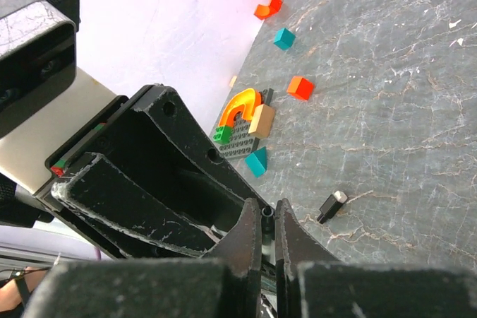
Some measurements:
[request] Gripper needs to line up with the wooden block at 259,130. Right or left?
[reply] Left.
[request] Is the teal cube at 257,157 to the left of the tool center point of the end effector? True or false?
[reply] True.
